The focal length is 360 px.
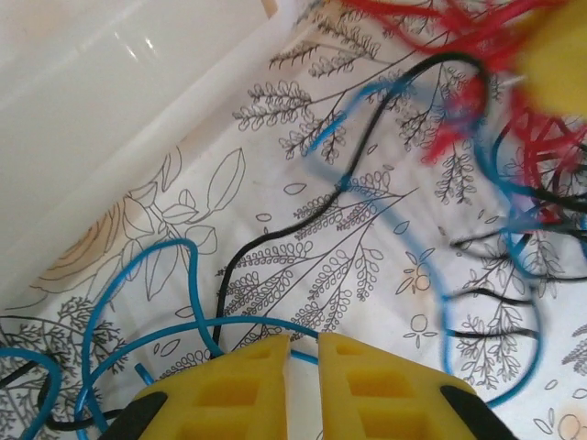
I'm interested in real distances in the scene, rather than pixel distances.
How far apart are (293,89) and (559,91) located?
0.233ft

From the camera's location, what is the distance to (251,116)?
0.362 feet

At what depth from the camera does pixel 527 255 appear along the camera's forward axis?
124 mm

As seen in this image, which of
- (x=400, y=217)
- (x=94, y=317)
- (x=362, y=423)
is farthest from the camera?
(x=400, y=217)

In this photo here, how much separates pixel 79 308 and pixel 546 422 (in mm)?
148

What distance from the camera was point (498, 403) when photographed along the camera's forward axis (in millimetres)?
114

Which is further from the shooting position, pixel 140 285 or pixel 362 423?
pixel 140 285

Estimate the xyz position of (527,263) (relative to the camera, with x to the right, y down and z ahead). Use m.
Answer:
(0.081, 0.015, 0.123)

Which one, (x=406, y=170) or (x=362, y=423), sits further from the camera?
(x=406, y=170)

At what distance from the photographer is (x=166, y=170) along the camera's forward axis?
0.10 m

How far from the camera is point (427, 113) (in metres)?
0.12

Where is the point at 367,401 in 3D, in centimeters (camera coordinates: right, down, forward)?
(1.2, 3.1, 6.0)

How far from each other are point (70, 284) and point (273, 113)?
0.248ft

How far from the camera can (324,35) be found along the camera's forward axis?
0.390ft

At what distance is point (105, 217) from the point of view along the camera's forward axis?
98 mm

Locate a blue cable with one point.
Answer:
(233, 320)

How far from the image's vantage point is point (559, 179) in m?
0.13

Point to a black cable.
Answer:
(275,236)

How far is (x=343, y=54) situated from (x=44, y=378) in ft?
0.42
